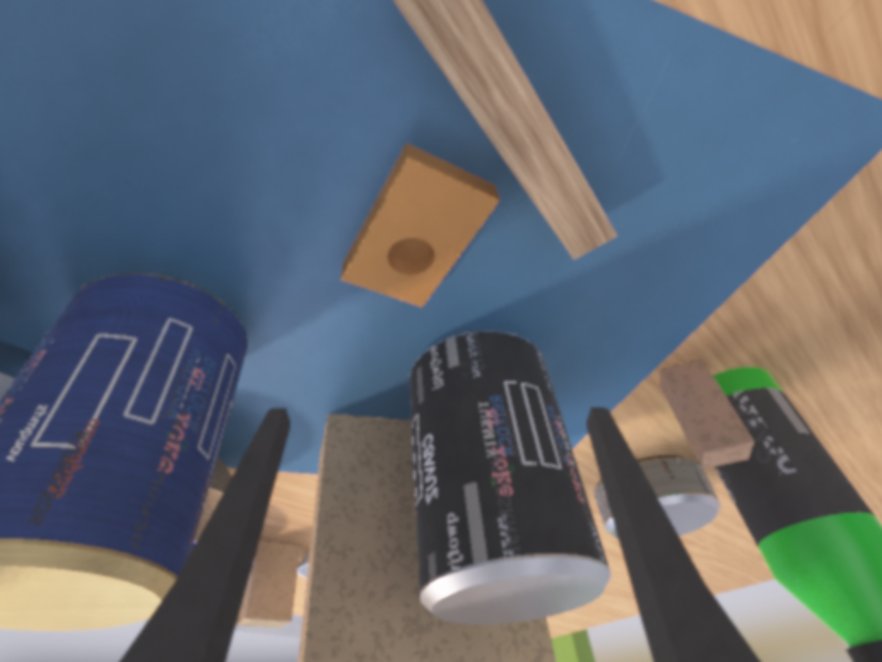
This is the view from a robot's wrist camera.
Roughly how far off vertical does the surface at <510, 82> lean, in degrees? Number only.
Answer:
90
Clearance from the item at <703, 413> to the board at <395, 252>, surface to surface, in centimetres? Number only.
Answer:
15.5
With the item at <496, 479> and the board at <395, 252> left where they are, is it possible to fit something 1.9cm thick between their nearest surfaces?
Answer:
Yes
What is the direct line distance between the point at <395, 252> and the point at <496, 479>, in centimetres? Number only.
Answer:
9.8
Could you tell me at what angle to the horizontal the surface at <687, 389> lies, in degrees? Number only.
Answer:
90
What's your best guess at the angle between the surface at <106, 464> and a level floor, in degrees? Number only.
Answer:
90
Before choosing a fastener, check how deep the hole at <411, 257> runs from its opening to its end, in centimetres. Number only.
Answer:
0.9
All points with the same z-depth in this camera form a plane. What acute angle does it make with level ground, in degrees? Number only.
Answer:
48
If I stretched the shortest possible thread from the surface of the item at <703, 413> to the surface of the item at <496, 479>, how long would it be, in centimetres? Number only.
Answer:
7.2
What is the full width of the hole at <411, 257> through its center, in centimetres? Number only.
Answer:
1.9
